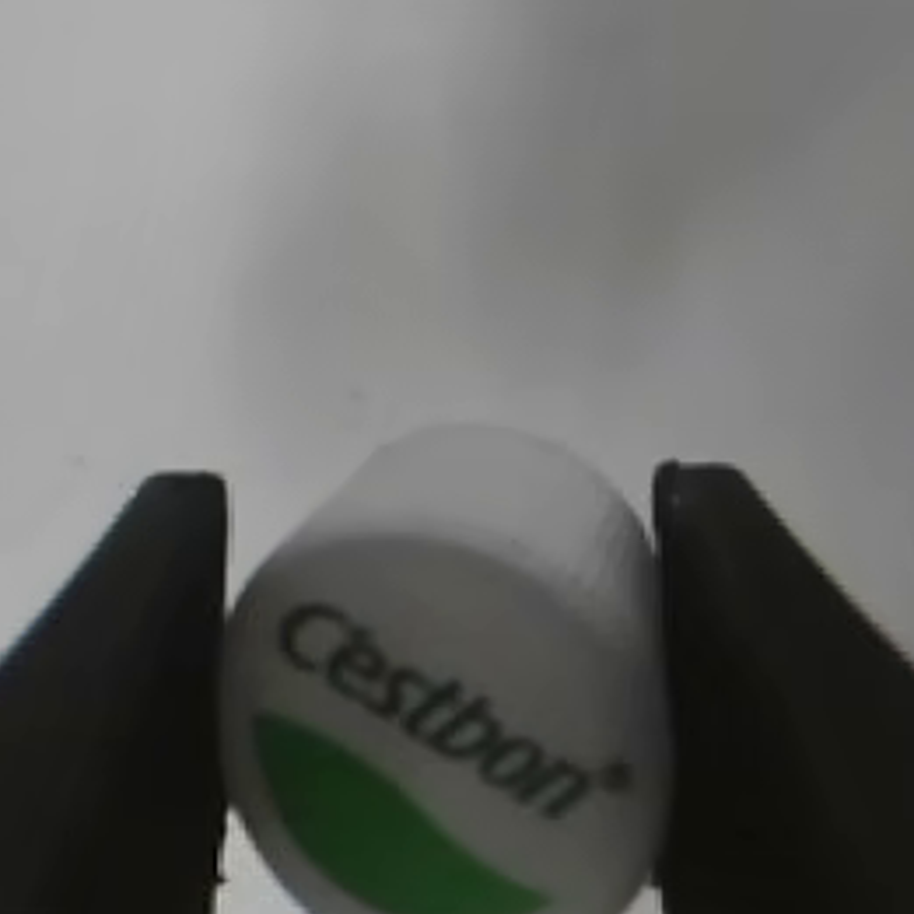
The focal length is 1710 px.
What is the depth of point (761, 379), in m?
0.16
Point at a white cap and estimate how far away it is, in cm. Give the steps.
Pixel: (446, 747)
Edges: (222, 703), (663, 703)
Size in the image = 663 - 222 = 441 px
Actual size ≈ 2.7 cm
Depth = focal length × actual size / size in the image = 1710 × 2.7 / 441 = 10.5 cm
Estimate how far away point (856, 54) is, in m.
0.15
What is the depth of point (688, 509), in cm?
10.9
